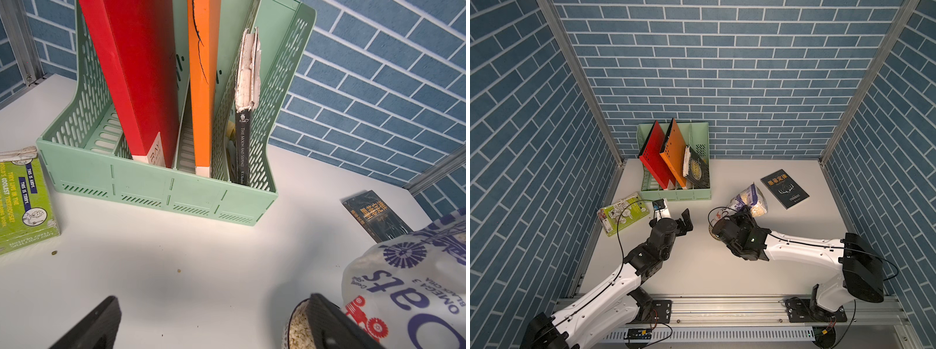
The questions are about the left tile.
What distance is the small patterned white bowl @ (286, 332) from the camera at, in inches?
8.4 inches
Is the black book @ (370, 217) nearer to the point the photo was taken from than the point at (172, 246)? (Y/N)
N
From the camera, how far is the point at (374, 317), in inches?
6.5 inches
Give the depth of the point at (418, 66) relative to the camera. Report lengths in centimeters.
49.3 centimeters
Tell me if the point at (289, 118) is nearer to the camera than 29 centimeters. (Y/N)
N
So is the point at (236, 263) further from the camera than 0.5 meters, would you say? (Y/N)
N
